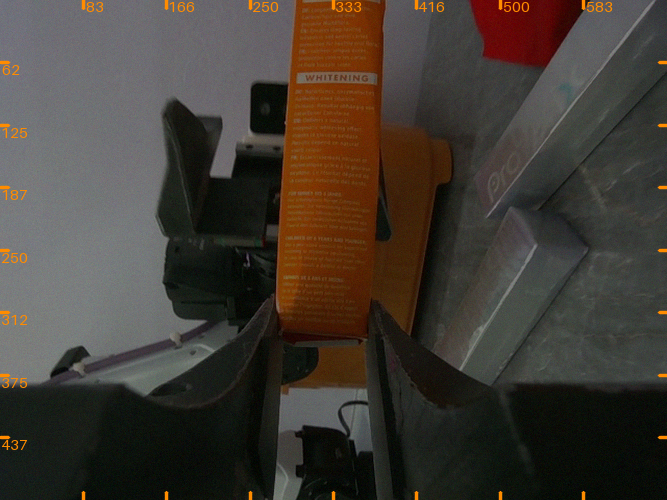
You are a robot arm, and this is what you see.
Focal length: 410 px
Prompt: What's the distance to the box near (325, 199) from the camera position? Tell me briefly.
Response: I'd estimate 0.133 m.

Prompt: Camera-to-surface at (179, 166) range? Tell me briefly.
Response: 0.197 m.

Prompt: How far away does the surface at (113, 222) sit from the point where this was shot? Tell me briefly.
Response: I'd say 0.677 m.

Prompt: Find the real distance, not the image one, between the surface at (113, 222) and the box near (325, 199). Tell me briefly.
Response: I get 0.655 m.

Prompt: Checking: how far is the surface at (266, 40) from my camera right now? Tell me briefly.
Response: I'd say 0.630 m.

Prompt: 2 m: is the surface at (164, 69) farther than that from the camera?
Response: No.

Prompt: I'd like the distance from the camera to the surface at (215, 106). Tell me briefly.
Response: 0.649 m from the camera.

